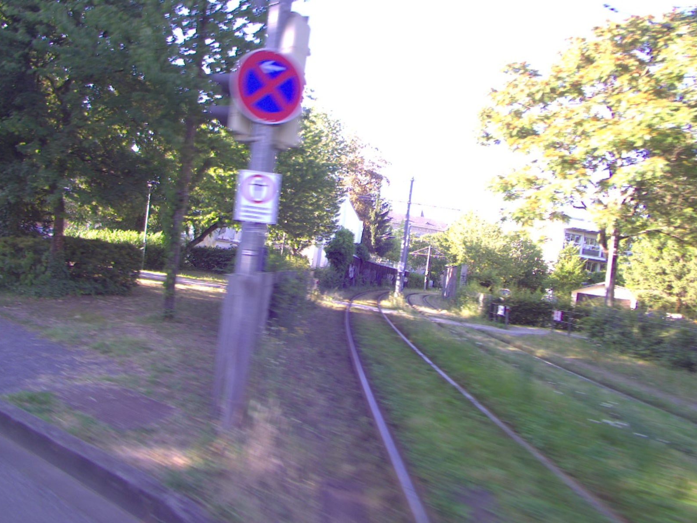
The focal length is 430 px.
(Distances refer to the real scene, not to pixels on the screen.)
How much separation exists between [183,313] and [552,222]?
17.6 metres

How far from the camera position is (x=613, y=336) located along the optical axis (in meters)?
13.7

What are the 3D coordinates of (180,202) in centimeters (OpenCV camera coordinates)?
(-309, -105, 792)

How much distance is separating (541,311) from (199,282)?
54.1ft

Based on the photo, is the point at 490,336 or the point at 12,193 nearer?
the point at 12,193

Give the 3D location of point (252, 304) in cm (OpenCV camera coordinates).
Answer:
(-78, 34, 351)

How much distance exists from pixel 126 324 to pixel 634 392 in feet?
29.4

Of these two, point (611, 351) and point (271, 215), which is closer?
point (271, 215)

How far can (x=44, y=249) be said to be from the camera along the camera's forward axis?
9210 millimetres

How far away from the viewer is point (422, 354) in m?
9.00

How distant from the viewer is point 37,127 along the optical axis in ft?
27.7

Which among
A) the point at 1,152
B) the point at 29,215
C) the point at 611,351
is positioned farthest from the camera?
the point at 611,351

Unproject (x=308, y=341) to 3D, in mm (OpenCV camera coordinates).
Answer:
(-799, 1534, 8547)

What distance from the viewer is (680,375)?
951 cm

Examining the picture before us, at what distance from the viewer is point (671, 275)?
36935 mm

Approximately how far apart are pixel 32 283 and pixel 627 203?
65.5 ft

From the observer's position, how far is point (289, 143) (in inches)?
150

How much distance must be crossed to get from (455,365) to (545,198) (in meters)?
11.0

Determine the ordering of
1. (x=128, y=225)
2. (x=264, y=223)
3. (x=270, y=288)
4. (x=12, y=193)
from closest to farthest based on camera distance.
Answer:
(x=264, y=223) < (x=270, y=288) < (x=12, y=193) < (x=128, y=225)

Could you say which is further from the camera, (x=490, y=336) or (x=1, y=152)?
(x=490, y=336)

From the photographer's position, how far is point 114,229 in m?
26.9

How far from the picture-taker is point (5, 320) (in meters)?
6.60

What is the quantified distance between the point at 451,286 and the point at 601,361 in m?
21.4
